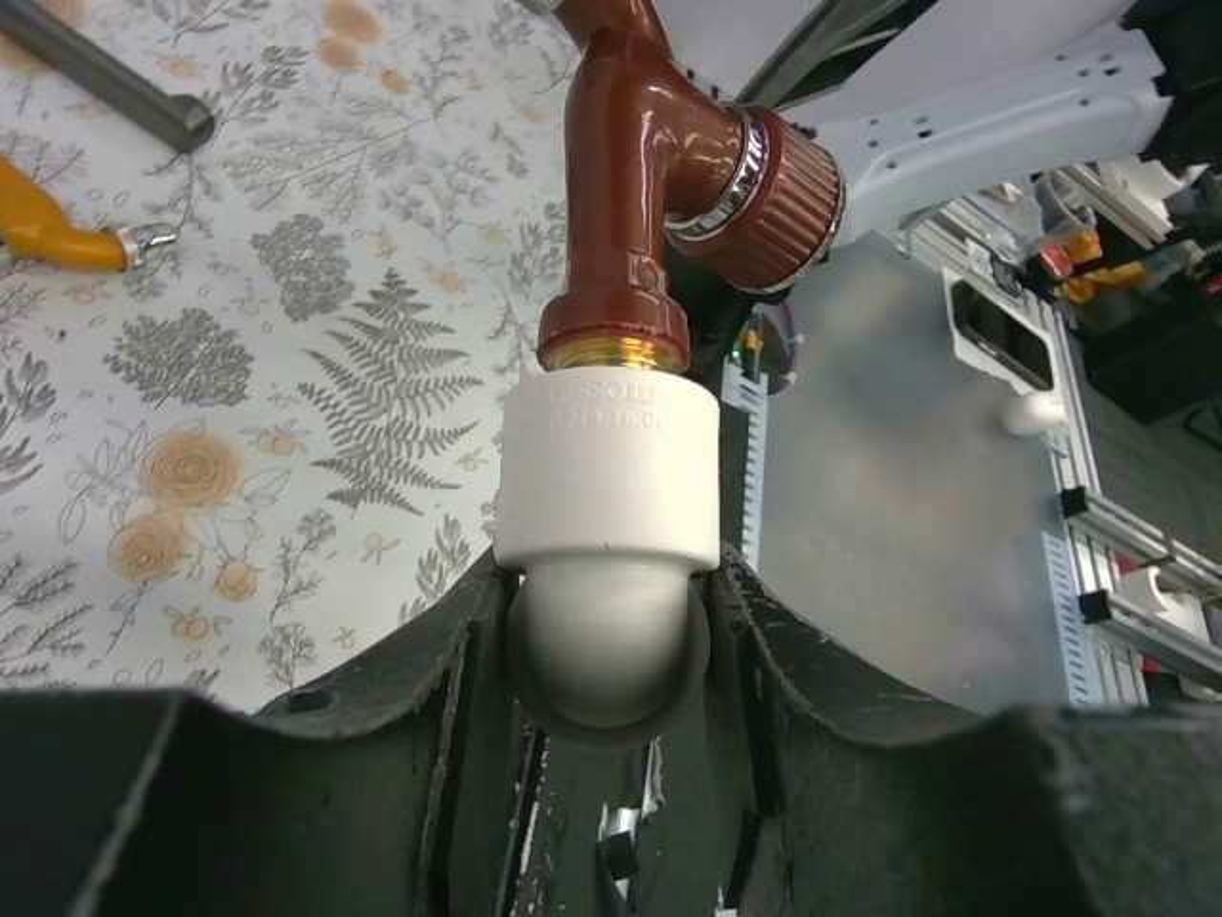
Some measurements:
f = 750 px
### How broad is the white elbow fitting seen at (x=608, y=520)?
0.035 meters

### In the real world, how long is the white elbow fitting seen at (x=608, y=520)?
0.057 meters

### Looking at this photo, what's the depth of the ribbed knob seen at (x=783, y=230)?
0.167 meters

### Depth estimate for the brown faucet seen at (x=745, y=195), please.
0.160 meters

